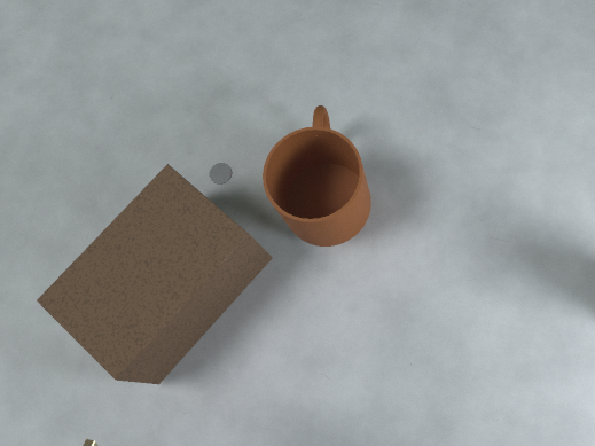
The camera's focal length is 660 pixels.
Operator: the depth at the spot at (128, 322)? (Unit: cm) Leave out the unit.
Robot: 57.8
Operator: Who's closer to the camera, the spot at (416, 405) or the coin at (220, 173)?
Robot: spot at (416, 405)
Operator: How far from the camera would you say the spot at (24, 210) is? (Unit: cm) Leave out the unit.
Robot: 73.5
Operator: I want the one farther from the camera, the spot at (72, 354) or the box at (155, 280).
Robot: spot at (72, 354)
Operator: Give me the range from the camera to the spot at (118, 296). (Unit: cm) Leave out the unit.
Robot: 58.6
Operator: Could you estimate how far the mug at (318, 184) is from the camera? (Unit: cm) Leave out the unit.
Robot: 67.8
